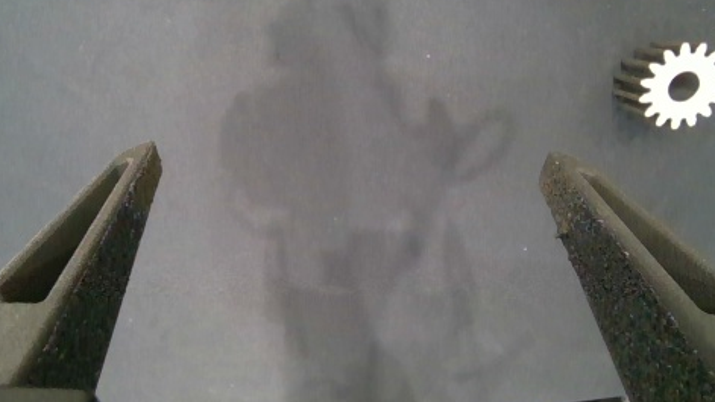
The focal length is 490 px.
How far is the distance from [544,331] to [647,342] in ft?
0.876

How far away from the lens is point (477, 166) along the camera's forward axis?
29.3cm

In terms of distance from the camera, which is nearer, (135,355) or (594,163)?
(594,163)

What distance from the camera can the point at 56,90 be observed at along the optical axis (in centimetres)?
25.8

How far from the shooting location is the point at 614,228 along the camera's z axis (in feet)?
0.328

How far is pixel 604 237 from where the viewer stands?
4.00 inches

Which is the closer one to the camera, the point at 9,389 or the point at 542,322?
the point at 9,389

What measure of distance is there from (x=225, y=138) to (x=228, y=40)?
5.5cm

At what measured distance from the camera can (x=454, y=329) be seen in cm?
33.5

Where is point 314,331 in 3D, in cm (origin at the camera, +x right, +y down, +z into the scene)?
(-2.9, 8.6, 32.9)

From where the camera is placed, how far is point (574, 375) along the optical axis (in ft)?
1.160

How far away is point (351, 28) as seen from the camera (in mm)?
259

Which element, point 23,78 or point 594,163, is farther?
point 594,163

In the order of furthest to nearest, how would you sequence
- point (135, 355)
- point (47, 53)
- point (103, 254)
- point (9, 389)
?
point (135, 355), point (47, 53), point (103, 254), point (9, 389)

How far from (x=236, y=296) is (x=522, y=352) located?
194 mm

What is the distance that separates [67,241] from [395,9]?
215mm

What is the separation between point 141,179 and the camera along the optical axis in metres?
0.108

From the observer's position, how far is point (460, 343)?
13.35 inches

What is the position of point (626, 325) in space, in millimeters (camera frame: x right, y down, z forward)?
(49, 23, 96)

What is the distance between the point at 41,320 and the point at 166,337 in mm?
278

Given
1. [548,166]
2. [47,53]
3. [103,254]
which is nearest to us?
[103,254]

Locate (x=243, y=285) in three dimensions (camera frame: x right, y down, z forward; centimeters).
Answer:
(-7.4, 5.4, 31.4)
